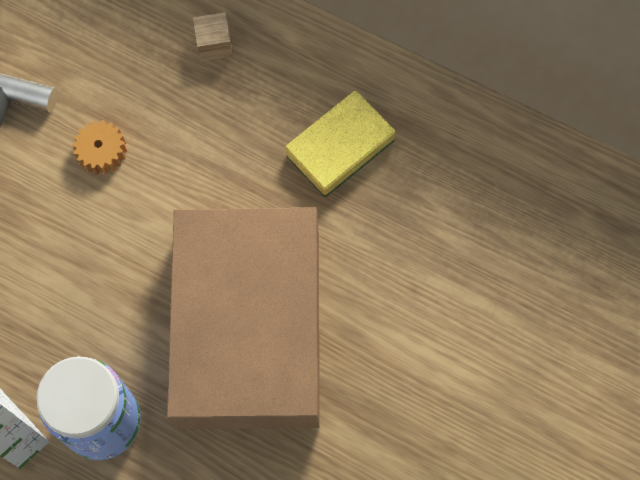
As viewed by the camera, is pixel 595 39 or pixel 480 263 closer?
pixel 480 263

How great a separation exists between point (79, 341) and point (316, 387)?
9.95 inches

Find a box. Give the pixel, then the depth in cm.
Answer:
(244, 319), 126.0 cm

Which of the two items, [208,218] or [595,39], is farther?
[595,39]

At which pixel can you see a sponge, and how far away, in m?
(340,143), 1.353 m

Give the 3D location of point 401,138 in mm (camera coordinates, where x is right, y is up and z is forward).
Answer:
(84, 105, 1379)

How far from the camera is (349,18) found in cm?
170.0

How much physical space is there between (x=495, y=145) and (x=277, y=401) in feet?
1.179

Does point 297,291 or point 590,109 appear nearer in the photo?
point 297,291

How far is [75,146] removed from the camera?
53.82 inches

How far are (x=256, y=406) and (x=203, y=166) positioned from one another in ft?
0.913

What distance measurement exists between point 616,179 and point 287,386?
0.405 m

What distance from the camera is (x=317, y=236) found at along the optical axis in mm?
1308

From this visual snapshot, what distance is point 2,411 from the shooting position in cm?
113.4

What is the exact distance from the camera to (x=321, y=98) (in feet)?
4.582

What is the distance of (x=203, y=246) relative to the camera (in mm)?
1285

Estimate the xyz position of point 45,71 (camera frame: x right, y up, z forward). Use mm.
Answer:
(-293, 180, 1418)

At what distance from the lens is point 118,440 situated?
1236 millimetres

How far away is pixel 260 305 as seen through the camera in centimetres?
126.4
